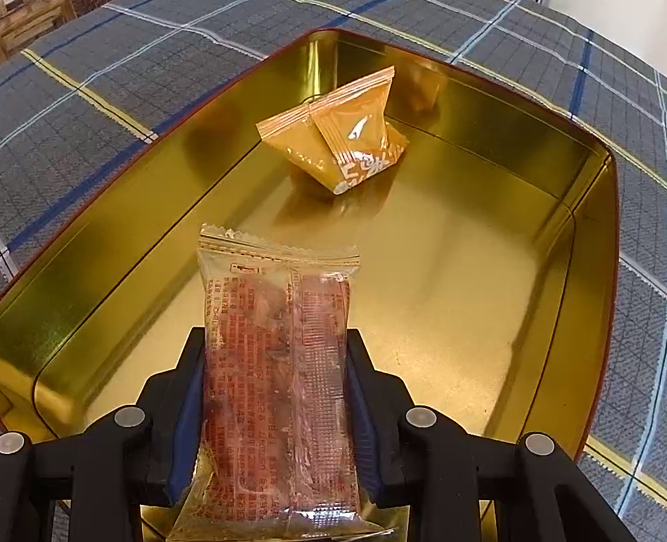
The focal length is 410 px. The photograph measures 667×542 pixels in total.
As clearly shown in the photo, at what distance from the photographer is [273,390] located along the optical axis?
0.353ft

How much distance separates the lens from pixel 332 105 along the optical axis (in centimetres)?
17.3

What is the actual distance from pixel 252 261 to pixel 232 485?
0.069m

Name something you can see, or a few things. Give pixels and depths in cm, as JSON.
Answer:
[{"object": "orange snack packet", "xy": [341, 146], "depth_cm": 17.8}]

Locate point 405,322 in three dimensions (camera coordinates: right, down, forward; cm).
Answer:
(3.1, 2.2, 16.9)

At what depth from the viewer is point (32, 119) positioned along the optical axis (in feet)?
0.734

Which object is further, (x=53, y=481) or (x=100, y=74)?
(x=100, y=74)

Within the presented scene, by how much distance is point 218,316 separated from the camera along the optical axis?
11.7cm

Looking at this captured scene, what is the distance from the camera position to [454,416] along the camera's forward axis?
14.9 centimetres

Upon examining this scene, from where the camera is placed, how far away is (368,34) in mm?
299

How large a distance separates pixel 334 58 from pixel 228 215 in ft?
0.364

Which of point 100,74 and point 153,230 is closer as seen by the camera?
point 153,230

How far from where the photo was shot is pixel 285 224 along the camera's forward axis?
190 mm

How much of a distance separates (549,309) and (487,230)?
51mm

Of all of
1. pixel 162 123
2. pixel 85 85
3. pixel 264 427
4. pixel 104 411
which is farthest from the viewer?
pixel 85 85

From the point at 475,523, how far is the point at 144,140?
9.44 inches

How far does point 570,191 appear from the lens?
198 millimetres

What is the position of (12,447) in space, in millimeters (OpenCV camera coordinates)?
(-62, 38, 57)
